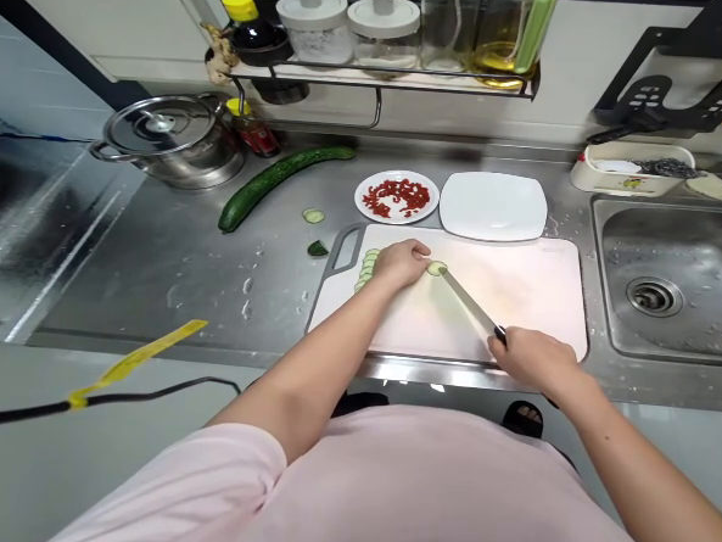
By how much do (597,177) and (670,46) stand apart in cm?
25.8

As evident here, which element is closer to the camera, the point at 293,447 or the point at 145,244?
the point at 293,447

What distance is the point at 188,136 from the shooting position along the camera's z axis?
0.648m

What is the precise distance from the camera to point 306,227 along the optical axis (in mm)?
674

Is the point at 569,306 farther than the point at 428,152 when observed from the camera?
No

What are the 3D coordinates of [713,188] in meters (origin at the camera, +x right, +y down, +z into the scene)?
(0.636, -0.194, 0.591)

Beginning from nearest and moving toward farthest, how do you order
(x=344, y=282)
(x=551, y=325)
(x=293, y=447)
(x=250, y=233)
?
(x=293, y=447)
(x=551, y=325)
(x=344, y=282)
(x=250, y=233)

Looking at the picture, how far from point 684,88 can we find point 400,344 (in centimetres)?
63.3

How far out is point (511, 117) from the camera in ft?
2.016

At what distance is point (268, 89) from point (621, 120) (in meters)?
0.500

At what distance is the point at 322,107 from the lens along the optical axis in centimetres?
65.8

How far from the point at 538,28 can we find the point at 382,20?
164 millimetres

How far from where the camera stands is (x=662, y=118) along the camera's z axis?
0.452 metres

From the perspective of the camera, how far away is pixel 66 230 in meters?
0.744

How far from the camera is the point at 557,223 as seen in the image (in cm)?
61.4

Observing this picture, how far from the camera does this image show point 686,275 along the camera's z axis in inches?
28.80

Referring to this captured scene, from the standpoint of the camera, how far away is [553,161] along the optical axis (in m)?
0.648

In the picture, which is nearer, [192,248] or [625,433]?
[625,433]

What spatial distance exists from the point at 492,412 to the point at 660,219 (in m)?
0.934

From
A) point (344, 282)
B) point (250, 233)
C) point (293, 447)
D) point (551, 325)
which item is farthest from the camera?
point (250, 233)

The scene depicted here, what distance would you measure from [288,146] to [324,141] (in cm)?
7.5

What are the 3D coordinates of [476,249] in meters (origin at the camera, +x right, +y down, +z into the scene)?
(0.187, -0.046, 0.600)

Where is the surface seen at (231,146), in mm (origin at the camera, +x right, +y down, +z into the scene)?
(-229, -299, 707)
